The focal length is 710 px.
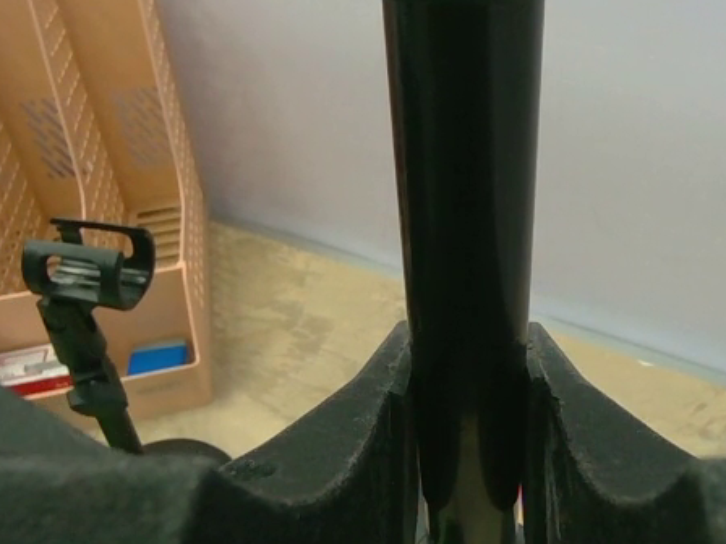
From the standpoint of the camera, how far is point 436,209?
90 millimetres

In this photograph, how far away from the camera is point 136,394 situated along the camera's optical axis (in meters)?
0.547

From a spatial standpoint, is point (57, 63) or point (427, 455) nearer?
point (427, 455)

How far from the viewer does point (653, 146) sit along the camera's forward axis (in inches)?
19.36

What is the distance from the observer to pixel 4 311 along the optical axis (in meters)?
0.557

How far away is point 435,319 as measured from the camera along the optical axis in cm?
10.1

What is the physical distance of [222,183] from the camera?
0.801m

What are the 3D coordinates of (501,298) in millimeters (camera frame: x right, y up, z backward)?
(20, -4, -98)

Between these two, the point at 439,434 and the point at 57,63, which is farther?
the point at 57,63

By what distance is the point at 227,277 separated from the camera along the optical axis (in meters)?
0.700

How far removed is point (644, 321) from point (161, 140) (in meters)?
0.504

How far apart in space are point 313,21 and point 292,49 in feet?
0.126

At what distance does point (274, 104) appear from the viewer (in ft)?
2.284

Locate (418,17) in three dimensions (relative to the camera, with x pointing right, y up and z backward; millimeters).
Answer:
(6, 27, -75)

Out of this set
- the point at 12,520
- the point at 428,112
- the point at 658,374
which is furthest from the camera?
the point at 658,374

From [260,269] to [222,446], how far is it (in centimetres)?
21.6

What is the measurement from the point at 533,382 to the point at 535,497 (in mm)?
18
